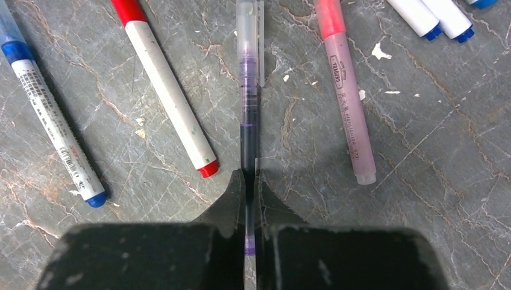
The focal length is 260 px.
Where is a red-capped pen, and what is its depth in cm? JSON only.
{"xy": [169, 90], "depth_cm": 14.3}
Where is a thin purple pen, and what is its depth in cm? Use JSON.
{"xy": [248, 121], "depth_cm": 14.1}
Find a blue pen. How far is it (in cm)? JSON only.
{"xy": [51, 121], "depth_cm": 14.7}
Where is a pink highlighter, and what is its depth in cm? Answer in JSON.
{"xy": [348, 96], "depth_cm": 13.3}
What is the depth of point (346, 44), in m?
0.131
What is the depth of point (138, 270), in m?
0.031
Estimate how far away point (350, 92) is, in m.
0.133
